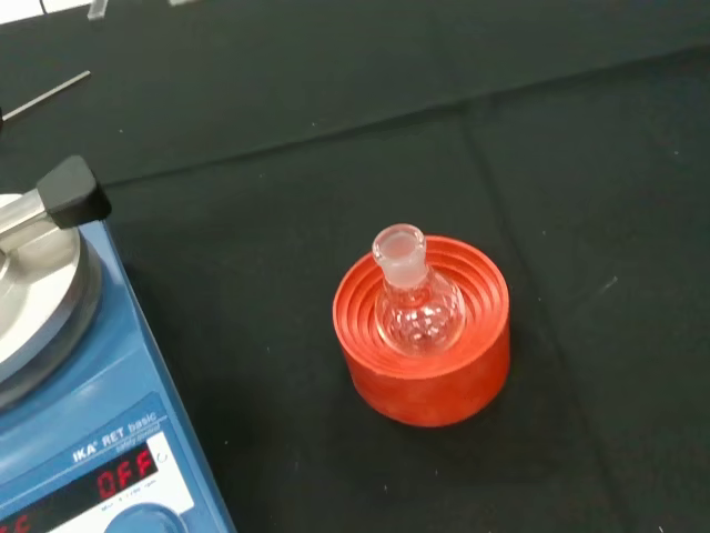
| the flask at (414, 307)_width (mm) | 42 |
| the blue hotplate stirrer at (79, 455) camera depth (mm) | 332 |
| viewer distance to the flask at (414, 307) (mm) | 348 |
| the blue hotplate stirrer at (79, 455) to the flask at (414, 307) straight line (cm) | 18 |
